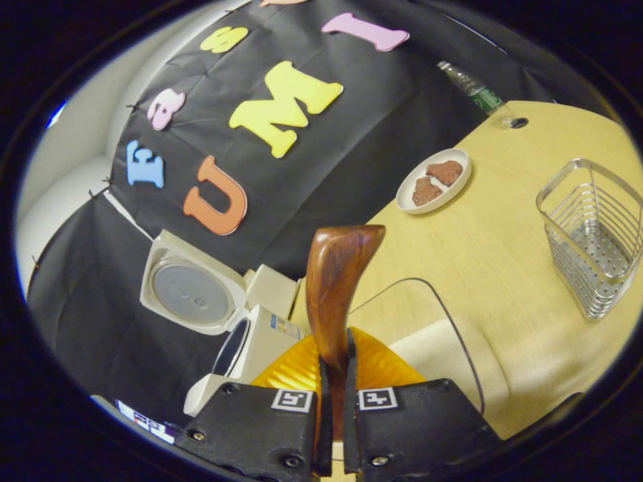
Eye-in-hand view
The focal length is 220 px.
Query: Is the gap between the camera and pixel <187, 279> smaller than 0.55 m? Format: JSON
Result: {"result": true}
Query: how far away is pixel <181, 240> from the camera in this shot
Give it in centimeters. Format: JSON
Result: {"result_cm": 31.8}
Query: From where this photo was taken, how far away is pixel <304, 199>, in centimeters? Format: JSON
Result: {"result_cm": 70.3}
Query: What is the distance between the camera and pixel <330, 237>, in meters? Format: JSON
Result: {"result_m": 0.078}
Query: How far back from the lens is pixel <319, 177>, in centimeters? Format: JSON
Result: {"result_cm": 65.9}
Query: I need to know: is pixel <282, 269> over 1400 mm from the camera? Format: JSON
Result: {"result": false}
